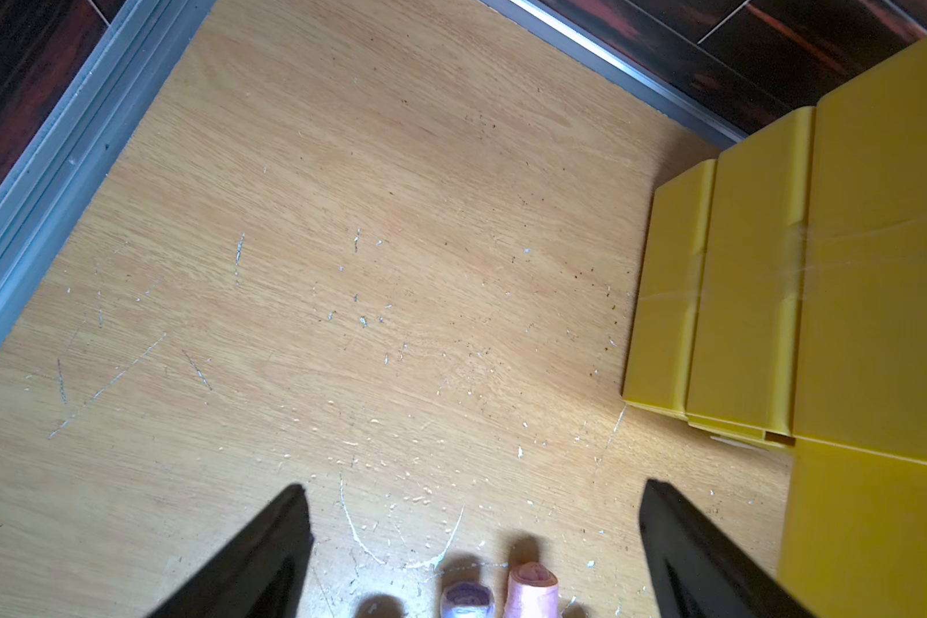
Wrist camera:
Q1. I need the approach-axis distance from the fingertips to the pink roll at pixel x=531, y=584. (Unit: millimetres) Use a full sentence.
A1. For the fingertips to be even with the pink roll at pixel x=531, y=584, the arm must advance 98 mm.

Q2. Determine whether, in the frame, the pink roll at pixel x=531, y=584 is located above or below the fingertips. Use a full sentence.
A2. The pink roll at pixel x=531, y=584 appears below the fingertips in the frame.

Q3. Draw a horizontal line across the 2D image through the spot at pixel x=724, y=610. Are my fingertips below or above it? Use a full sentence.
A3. In the 2D image, the fingertips are above the spot at pixel x=724, y=610.

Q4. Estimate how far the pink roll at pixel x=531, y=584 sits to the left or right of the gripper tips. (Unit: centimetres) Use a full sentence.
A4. In the left-right direction, the pink roll at pixel x=531, y=584 is displaced from the claw by 4.4 cm to the right.

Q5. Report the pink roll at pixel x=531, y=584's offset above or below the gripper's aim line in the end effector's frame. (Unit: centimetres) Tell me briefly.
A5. The gripper should go 22.5 cm down.

